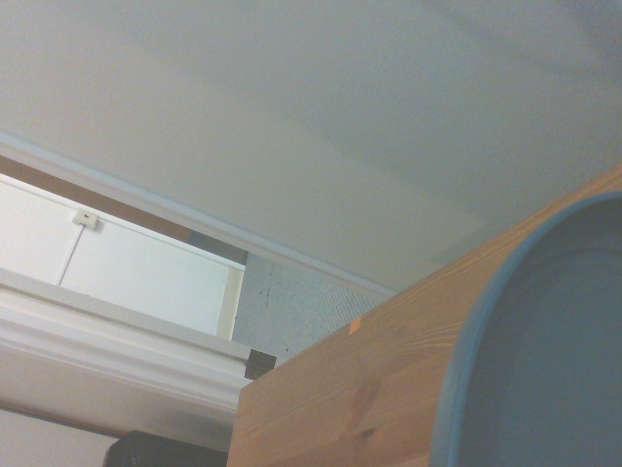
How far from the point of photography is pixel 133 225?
368.4 cm

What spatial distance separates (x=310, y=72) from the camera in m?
0.794

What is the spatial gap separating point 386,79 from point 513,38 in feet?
0.526

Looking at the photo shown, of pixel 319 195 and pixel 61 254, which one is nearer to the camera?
pixel 319 195

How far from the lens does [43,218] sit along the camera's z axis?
3.420m

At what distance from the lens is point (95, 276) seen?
3.376m

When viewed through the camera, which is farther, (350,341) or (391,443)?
(350,341)

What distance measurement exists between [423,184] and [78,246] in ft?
9.547

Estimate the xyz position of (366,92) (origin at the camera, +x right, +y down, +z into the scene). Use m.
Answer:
(0.074, -0.191, 0.810)

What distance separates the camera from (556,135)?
834 millimetres

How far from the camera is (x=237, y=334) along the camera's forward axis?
352.1cm

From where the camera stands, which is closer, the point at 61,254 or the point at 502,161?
the point at 502,161

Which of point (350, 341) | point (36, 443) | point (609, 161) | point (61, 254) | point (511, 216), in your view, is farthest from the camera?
point (61, 254)

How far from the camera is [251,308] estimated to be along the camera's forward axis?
3484mm

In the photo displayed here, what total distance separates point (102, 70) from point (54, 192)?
2989 millimetres

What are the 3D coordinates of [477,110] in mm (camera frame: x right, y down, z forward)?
(224, -166, 811)

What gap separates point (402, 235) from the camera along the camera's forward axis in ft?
3.503

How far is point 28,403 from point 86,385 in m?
0.370

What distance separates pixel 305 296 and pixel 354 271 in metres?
1.684

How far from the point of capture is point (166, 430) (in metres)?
2.280

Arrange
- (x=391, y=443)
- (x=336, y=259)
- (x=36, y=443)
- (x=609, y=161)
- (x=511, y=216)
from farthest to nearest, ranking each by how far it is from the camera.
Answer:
(x=36, y=443), (x=336, y=259), (x=511, y=216), (x=609, y=161), (x=391, y=443)

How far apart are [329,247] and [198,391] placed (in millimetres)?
1096

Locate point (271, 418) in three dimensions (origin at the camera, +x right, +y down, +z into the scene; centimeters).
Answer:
(-5.2, 24.4, 78.2)
